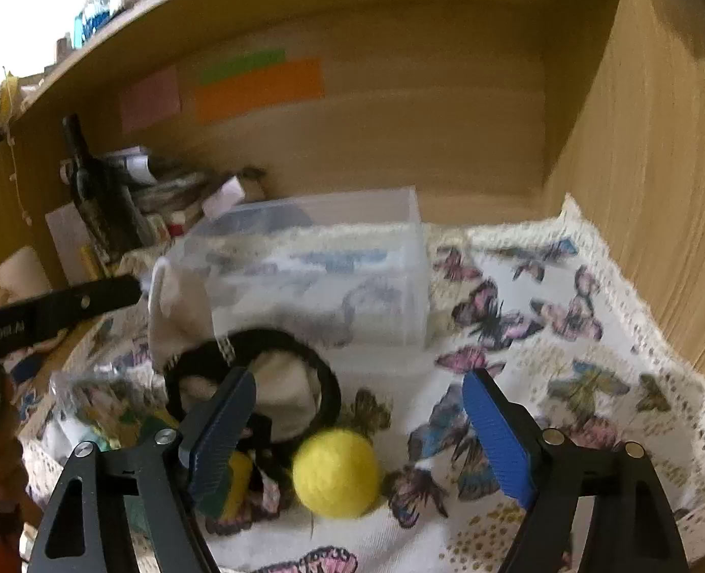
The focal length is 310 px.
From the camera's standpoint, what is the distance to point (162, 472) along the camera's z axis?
0.177 feet

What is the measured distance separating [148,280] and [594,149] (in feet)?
1.550

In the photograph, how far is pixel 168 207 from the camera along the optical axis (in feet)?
1.227

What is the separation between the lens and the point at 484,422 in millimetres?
88

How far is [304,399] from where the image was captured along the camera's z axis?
175mm

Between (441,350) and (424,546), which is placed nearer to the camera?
(424,546)

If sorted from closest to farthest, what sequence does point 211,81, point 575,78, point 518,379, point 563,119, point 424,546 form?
point 424,546 → point 518,379 → point 575,78 → point 563,119 → point 211,81

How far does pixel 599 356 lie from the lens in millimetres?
197

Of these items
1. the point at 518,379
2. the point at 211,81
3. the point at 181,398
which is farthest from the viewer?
the point at 211,81

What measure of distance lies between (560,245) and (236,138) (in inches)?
18.67

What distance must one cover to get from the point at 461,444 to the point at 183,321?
18.2 centimetres

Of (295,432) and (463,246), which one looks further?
(463,246)

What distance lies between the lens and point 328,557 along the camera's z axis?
0.365ft

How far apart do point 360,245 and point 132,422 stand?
1.032ft

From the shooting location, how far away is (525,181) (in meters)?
0.401

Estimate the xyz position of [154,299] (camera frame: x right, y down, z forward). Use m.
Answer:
(-0.128, 0.008, 0.174)

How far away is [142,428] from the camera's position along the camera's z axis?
0.135 m

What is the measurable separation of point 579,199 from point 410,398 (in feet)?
0.997

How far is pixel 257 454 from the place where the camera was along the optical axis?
150 mm

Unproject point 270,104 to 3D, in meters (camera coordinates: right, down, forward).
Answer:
(-0.120, -0.264, 0.391)

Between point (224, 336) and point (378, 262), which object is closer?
point (224, 336)

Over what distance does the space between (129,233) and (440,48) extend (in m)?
0.494

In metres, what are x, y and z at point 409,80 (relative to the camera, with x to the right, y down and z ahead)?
(0.075, -0.277, 0.352)
